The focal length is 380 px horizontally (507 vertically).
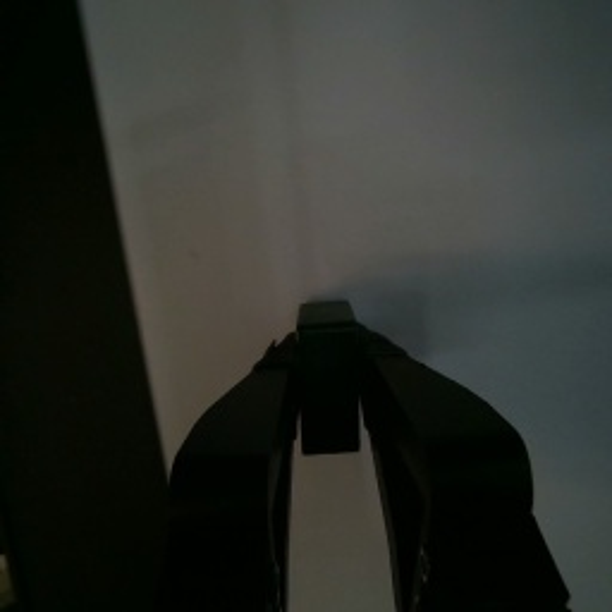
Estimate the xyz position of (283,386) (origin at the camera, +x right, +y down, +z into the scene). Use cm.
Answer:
(-0.7, 1.6, 10.2)

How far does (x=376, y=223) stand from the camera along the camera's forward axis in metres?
0.17

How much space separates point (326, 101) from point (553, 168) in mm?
101

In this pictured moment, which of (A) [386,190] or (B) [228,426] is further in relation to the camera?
(A) [386,190]

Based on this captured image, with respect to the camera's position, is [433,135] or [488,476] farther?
[433,135]

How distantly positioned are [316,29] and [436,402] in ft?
0.43

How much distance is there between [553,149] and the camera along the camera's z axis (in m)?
0.16

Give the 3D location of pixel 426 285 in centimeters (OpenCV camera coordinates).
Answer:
(5.4, -0.7, 17.2)

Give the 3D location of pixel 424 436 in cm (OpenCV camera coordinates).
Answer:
(2.4, 2.0, 7.7)

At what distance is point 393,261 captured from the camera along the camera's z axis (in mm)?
172

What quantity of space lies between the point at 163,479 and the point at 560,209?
8.50 inches

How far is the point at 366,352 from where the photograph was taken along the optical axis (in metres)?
0.12

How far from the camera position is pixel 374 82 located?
0.538 ft

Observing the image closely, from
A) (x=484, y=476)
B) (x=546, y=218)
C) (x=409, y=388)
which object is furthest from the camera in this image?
(x=546, y=218)

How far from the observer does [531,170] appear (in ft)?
0.53

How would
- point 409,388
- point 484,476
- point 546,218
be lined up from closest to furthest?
point 484,476 → point 409,388 → point 546,218

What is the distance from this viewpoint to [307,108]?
0.17m

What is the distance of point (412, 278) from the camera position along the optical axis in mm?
172

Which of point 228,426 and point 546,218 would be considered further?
point 546,218

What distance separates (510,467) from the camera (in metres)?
0.07

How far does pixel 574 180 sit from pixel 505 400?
0.08m

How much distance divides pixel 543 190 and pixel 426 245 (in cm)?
5.2

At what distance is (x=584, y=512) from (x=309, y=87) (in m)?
0.20
